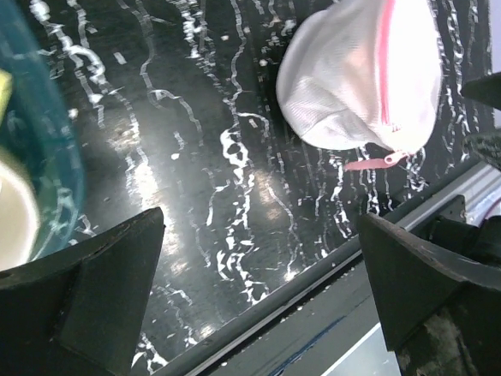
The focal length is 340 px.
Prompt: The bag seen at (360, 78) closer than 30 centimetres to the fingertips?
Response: Yes.

